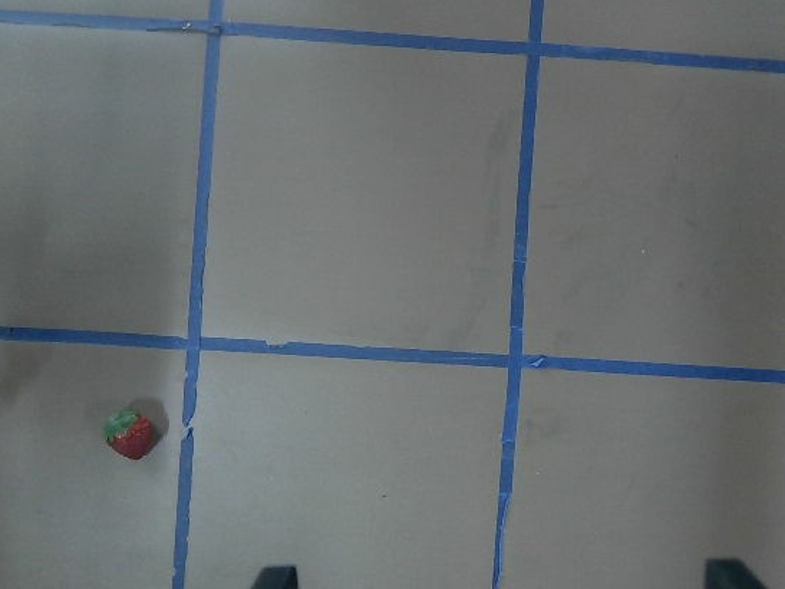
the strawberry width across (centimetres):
3.6
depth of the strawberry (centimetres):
47.3
